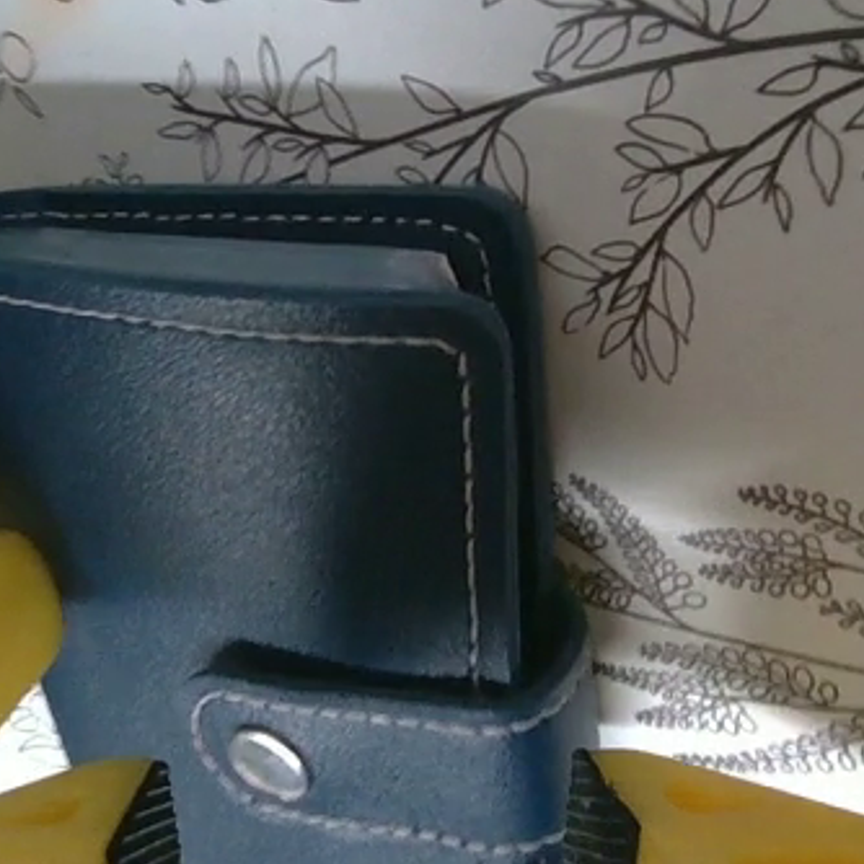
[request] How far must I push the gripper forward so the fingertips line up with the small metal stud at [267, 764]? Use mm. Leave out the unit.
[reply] 12
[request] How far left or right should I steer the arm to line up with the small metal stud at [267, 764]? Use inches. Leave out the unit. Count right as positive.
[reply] -0.4
